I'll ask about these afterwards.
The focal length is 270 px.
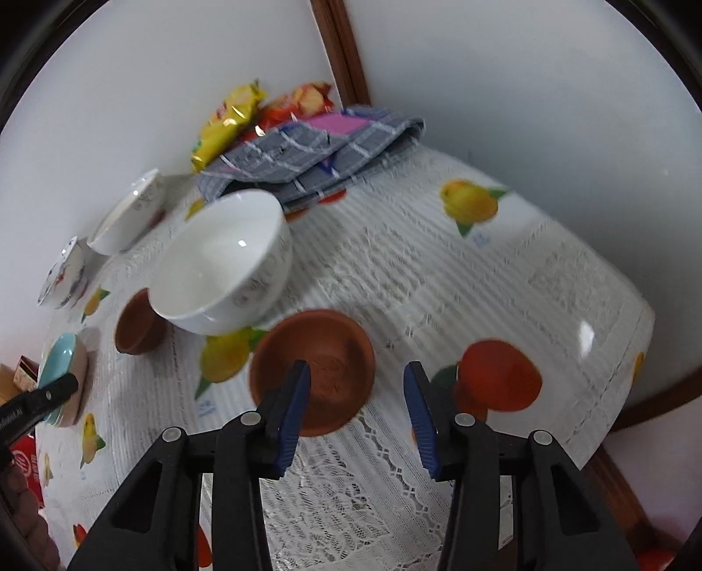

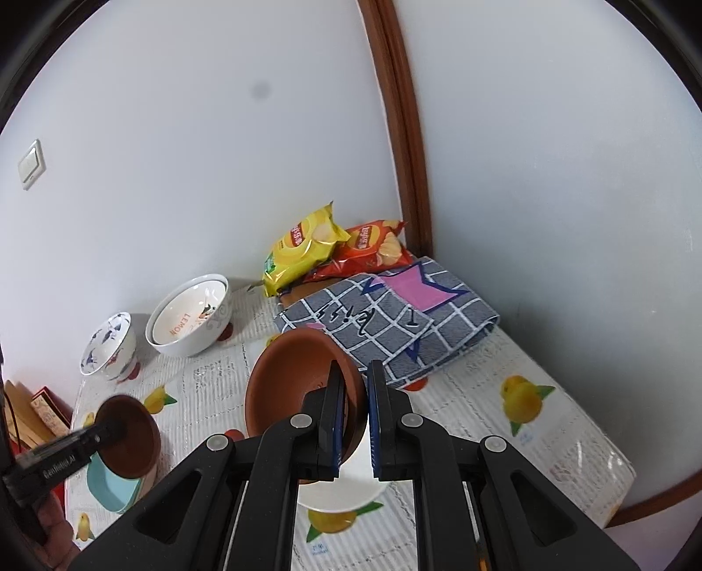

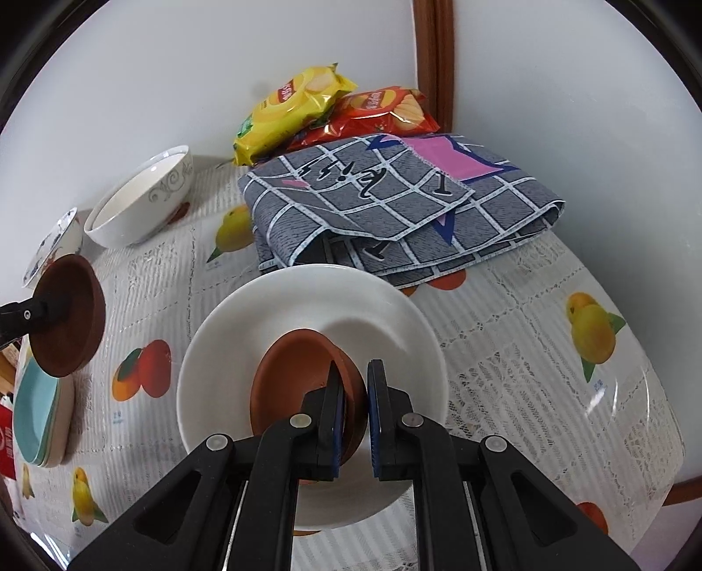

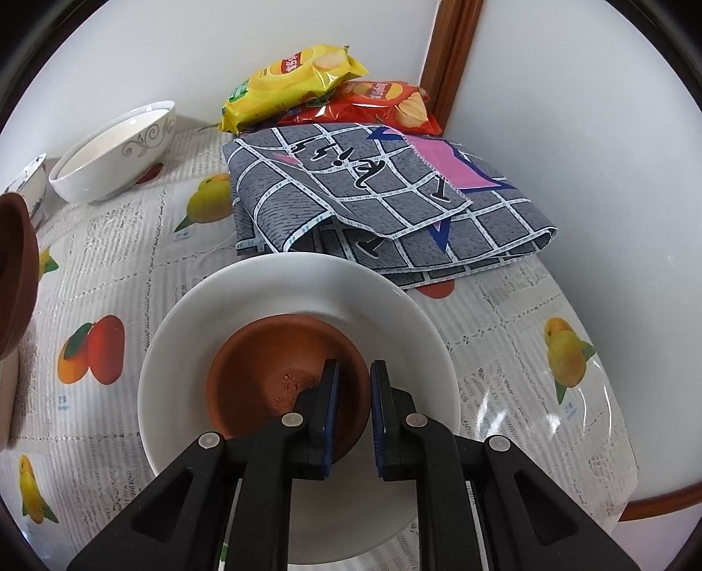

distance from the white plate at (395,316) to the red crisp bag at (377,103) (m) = 0.278
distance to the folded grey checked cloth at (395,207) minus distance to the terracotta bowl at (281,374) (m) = 0.072
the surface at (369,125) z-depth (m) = 0.230
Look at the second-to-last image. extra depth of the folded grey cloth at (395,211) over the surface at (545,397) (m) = 0.066
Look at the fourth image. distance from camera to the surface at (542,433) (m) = 0.140
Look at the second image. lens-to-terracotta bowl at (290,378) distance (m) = 0.131
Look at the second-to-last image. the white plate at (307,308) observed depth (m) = 0.143
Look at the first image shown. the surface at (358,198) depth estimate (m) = 0.256
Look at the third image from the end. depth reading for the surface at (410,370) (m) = 0.313
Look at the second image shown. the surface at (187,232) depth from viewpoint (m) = 0.460
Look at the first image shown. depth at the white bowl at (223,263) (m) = 0.221
